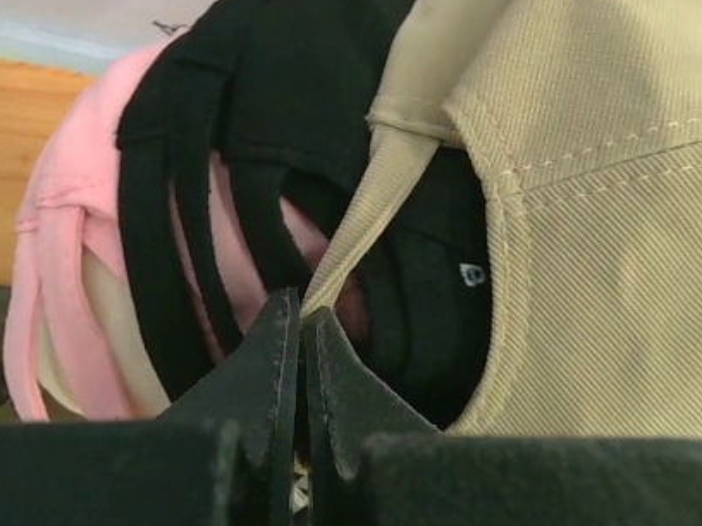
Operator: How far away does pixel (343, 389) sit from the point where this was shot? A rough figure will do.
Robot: 9 cm or so.
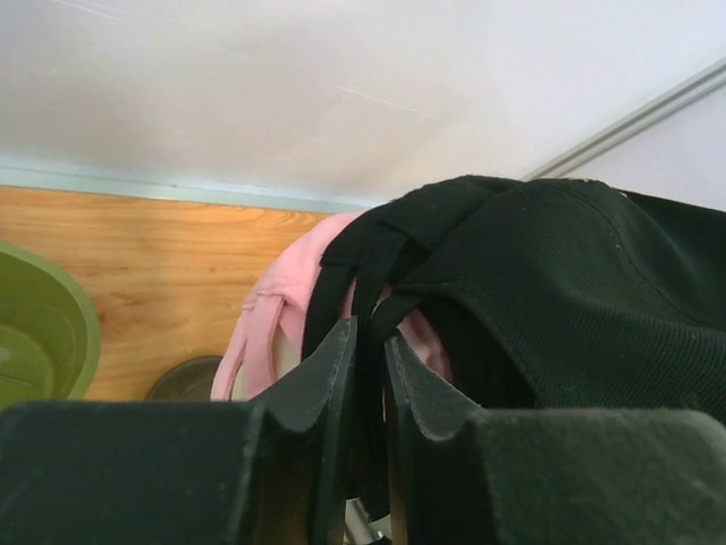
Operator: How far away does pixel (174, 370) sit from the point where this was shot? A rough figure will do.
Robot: 50 cm or so.
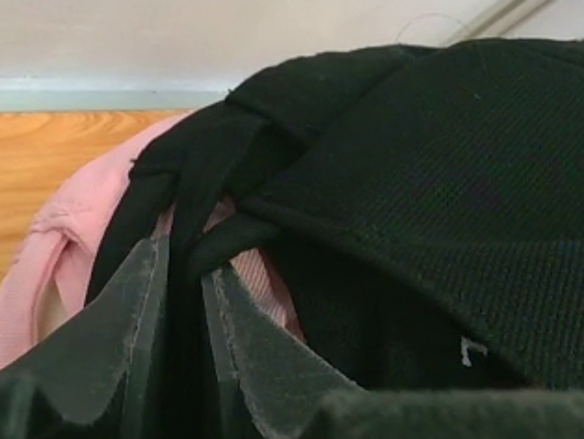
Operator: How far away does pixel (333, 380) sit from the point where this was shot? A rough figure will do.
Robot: 8 cm or so.
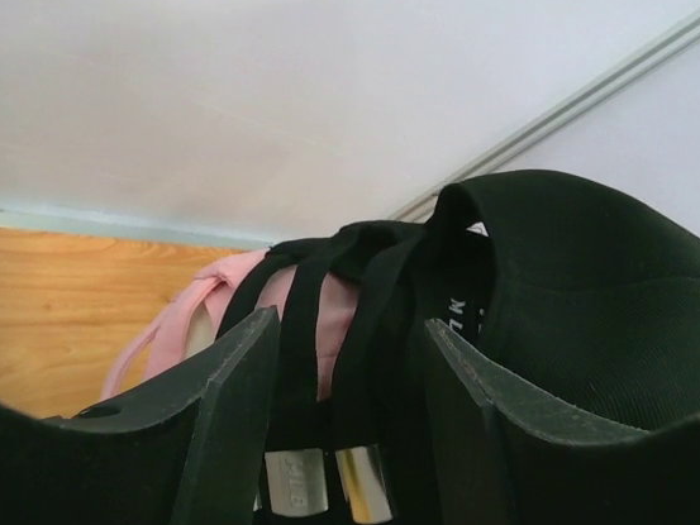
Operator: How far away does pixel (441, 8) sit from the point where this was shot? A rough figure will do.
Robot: 52 cm or so.
